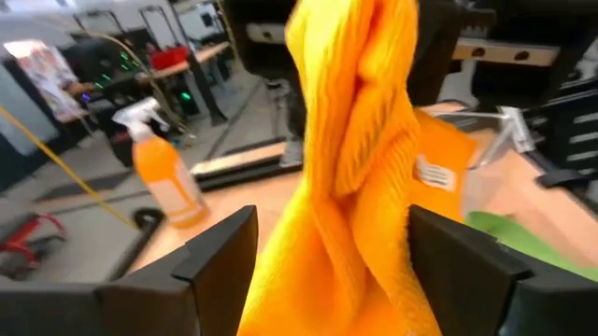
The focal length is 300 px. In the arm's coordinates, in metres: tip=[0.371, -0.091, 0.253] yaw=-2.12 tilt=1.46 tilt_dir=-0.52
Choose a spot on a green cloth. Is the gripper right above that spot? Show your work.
Green cloth: pixel (511, 234)
Going straight down, the gripper lands: below the picture
Offset right in the picture ≈ 0.181 m
Offset up in the picture ≈ 0.187 m
Picture right, in the arm's axes = (cos(yaw), sin(yaw)) = (cos(-2.12), sin(-2.12)) = (-0.522, -0.853)
Picture up, in the arm's axes = (-sin(yaw), cos(yaw)) = (0.853, -0.522)
Move = offset right × picture right + offset up × picture up = 0.181 × (-0.522, -0.853) + 0.187 × (0.853, -0.522) = (0.065, -0.252) m
New position = tip + move = (0.371, -0.091) + (0.065, -0.252) = (0.436, -0.343) m
Length of the move = √(0.065² + (-0.252)²) = 0.260 m
Lined up (within 0.02 m)? 0.260 ≥ 0.02, so no
